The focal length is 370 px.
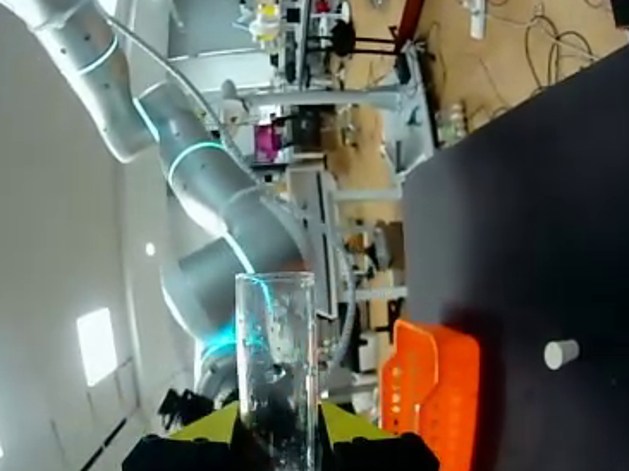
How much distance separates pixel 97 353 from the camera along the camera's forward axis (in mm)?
2679

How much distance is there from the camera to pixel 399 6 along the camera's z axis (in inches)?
87.79

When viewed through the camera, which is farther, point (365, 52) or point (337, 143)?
point (337, 143)

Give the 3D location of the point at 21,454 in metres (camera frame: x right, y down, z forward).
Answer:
(-1.754, 1.299, 1.366)

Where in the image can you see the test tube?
(275, 329)

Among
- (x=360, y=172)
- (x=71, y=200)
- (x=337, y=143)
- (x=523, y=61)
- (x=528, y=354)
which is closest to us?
(x=528, y=354)

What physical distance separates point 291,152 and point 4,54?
12.291ft

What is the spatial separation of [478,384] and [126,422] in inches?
146.39

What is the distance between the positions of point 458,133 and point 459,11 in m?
0.670

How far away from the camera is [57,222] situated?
7.738ft

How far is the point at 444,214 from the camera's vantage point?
19.49 inches

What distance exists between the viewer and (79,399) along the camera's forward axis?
2261 mm

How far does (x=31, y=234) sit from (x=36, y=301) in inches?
18.72

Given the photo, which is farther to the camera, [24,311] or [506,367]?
[24,311]

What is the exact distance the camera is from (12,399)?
147.0 cm

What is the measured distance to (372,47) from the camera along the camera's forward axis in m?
2.939

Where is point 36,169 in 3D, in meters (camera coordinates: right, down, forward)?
(-1.996, -0.543, 2.076)

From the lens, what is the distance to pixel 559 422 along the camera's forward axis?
0.777 ft
